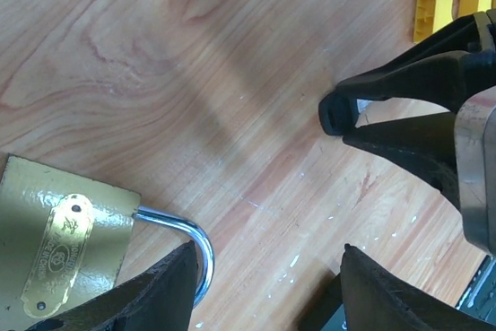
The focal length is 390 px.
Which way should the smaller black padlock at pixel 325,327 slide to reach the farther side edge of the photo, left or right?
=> left
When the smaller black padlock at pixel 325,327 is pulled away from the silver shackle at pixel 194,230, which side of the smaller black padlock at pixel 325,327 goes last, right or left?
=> left
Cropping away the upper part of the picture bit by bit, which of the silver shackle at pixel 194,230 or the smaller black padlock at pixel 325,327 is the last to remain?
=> the smaller black padlock
